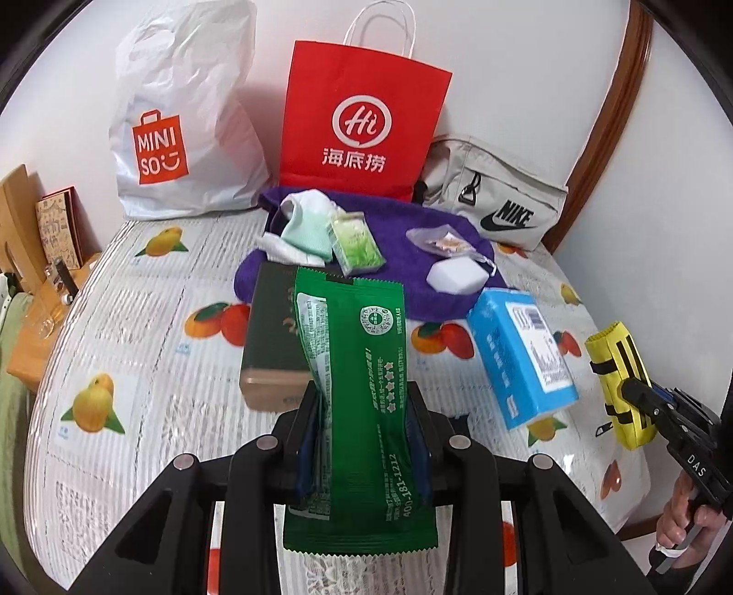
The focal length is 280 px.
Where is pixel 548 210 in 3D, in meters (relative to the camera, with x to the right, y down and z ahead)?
(0.397, -0.228, 0.473)

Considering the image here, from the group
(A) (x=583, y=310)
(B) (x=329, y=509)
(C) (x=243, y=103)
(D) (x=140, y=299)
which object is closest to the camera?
(B) (x=329, y=509)

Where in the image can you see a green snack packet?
(357, 389)

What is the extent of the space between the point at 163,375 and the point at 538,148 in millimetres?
812

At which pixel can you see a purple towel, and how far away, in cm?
[412, 270], 37.6 cm

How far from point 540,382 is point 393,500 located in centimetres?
22.7

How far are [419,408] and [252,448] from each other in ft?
0.192

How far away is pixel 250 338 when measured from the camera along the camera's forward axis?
197 mm

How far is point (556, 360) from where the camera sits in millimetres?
263

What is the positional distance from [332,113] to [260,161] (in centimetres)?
13.2

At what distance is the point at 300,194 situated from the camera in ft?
1.131

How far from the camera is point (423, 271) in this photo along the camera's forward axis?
0.378 m

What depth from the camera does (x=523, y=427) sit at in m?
0.266

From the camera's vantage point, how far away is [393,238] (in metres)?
0.417

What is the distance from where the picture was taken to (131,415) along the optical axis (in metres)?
0.179

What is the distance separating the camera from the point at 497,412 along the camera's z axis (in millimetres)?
274

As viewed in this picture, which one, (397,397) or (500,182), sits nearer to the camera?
(397,397)

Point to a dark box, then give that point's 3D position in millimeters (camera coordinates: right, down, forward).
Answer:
(270, 333), at (-68, 12, 202)

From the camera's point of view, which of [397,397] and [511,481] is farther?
[397,397]

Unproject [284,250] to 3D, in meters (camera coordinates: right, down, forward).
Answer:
(-0.087, -0.075, 0.301)

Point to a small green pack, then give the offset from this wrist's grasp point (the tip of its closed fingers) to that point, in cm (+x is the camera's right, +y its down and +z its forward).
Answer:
[357,245], offset (-0.6, -12.0, 19.6)

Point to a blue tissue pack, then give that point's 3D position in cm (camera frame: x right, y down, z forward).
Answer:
(517,357), at (15.7, 4.0, 25.3)

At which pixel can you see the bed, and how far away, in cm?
(137, 329), 23.1 cm
